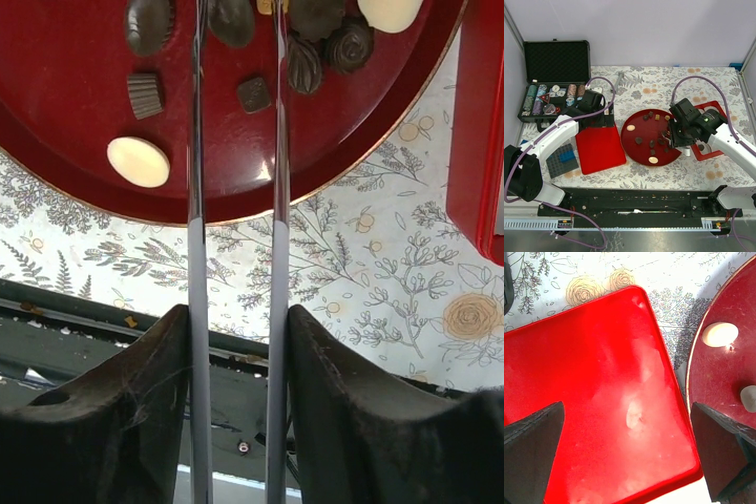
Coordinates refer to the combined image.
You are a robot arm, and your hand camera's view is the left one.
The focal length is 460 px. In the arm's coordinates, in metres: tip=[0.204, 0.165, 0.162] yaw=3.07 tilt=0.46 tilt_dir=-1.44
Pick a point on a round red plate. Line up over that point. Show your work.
Round red plate: pixel (34, 84)
Going straight down, the gripper lands at: (265, 186)
Offset right in the image ≈ -0.143 m
Offset up in the image ≈ 0.062 m
Image right, in the arm's axes = (cos(yaw), sin(yaw)) = (cos(3.07), sin(3.07)) = (-0.997, 0.072)
Image up, in the arm's axes = (-sin(yaw), cos(yaw)) = (-0.072, -0.997)
Move = offset right × image right + offset up × image up = -0.143 × (-0.997, 0.072) + 0.062 × (-0.072, -0.997) = (0.138, -0.072) m
New position = tip + move = (0.204, 0.165) + (0.138, -0.072) = (0.342, 0.093) m
Distance to move = √(0.138² + (-0.072)²) = 0.156 m
Lined up to begin with (within 0.02 m)? 0.156 ≥ 0.02, so no
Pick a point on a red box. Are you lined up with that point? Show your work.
Red box: pixel (479, 126)
Going straight down, the gripper lands at: (265, 186)
Offset right in the image ≈ 0.111 m
Offset up in the image ≈ 0.042 m
Image right, in the arm's axes = (cos(yaw), sin(yaw)) = (cos(3.07), sin(3.07)) = (-0.997, 0.072)
Image up, in the arm's axes = (-sin(yaw), cos(yaw)) = (-0.072, -0.997)
Move = offset right × image right + offset up × image up = 0.111 × (-0.997, 0.072) + 0.042 × (-0.072, -0.997) = (-0.114, -0.034) m
New position = tip + move = (0.204, 0.165) + (-0.114, -0.034) = (0.090, 0.131) m
Distance to move = √((-0.114)² + (-0.034)²) = 0.119 m
Lined up (within 0.02 m)? 0.119 ≥ 0.02, so no
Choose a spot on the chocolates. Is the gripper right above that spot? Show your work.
Chocolates: pixel (306, 62)
Going straight down, the gripper lands at: (265, 186)
Offset right in the image ≈ 0.022 m
Offset up in the image ≈ 0.072 m
Image right, in the arm's axes = (cos(yaw), sin(yaw)) = (cos(3.07), sin(3.07)) = (-0.997, 0.072)
Image up, in the arm's axes = (-sin(yaw), cos(yaw)) = (-0.072, -0.997)
Move = offset right × image right + offset up × image up = 0.022 × (-0.997, 0.072) + 0.072 × (-0.072, -0.997) = (-0.027, -0.070) m
New position = tip + move = (0.204, 0.165) + (-0.027, -0.070) = (0.177, 0.095) m
Distance to move = √((-0.027)² + (-0.070)²) = 0.075 m
Lined up (within 0.02 m)? 0.075 ≥ 0.02, so no
